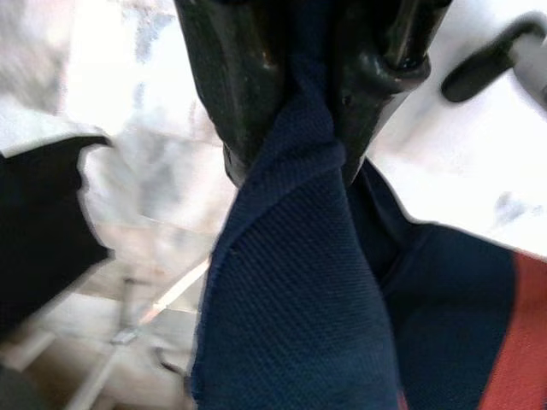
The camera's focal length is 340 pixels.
Could you estimate how far the spot at pixel (138,178) is from the camera (millimeters)?
=> around 882 mm
Work out how far the spot at pixel (107,254) is from the camera's viewpoint. I need it in millimeters.
=> around 848 mm
In this image, which is closer: the spot at pixel (338,186) or the spot at pixel (162,117)?
=> the spot at pixel (338,186)
How much is the distance from the spot at pixel (162,117) to the spot at pixel (178,189) (millimeters)?
=> around 181 mm
What depth does the camera see the spot at pixel (178,189) at (millimeters)?
=> around 874 mm
If you measured straight from the spot at pixel (138,178) to the spot at pixel (338,186) with a ruler, what would you get (millimeters)?
=> around 902 mm
Estimate the camera's range to the spot at pixel (516,29). I need it in millimeters.
=> around 568 mm
Estimate how far from the lens the spot at pixel (508,57) is. I need it in millimeters.
=> around 561 mm
